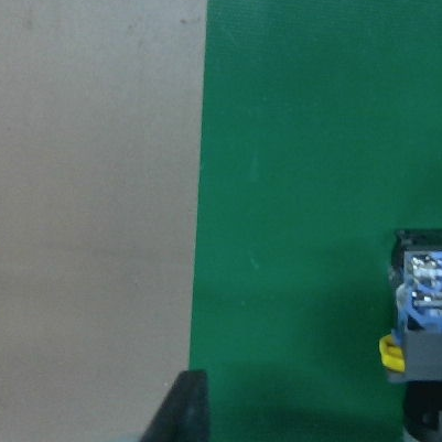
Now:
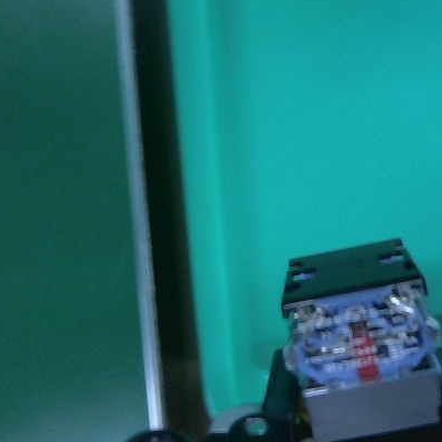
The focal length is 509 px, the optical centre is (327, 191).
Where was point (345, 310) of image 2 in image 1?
moved
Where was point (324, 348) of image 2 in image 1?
moved
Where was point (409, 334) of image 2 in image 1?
moved
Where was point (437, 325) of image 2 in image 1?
moved
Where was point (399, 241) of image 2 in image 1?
moved
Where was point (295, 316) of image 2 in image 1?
moved
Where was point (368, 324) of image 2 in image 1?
moved
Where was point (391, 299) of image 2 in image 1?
moved
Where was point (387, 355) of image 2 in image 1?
moved
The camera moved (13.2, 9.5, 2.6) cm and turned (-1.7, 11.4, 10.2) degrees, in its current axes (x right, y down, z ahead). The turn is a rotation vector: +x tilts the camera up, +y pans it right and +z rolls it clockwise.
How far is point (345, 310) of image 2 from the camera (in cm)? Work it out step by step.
Same point in image 1: it moved, so can't triangulate
Depth ≈ 13.0 cm
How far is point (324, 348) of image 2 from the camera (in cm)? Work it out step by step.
Same point in image 1: it moved, so can't triangulate
Depth ≈ 12.7 cm
